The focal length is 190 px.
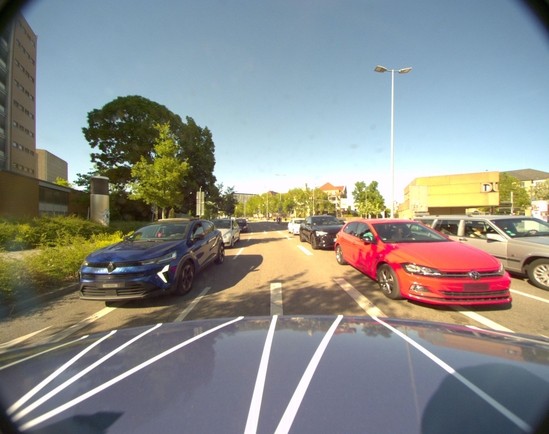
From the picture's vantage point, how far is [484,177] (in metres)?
26.8

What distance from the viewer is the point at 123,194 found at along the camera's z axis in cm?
3510

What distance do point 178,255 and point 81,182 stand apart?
18.2m

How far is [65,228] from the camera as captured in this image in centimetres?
1055

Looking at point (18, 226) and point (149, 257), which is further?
point (18, 226)

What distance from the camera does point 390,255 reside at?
356 centimetres

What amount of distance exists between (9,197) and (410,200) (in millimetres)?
28394

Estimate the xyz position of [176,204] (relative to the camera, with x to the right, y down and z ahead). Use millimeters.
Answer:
(-5135, -766, 9957)

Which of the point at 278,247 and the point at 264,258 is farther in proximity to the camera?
the point at 278,247

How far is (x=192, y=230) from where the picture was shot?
16.3ft

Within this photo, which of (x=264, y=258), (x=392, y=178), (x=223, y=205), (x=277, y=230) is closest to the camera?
(x=264, y=258)

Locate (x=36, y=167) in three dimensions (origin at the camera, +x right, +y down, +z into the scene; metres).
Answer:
(-47.88, -10.29, 38.66)

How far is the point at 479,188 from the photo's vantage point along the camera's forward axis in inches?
1066

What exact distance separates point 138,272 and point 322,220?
849 cm

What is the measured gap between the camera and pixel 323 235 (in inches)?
336

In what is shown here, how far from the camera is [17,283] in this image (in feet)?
12.0

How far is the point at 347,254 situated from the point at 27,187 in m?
25.8

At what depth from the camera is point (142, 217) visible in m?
35.6

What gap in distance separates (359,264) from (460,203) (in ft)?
113

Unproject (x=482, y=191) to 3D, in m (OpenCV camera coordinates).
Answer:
(28.90, -3.88, 26.95)

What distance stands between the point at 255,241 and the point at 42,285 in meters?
10.6

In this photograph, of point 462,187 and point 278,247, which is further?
point 462,187

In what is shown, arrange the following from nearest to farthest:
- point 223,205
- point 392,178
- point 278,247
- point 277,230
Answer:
point 278,247 < point 392,178 < point 223,205 < point 277,230
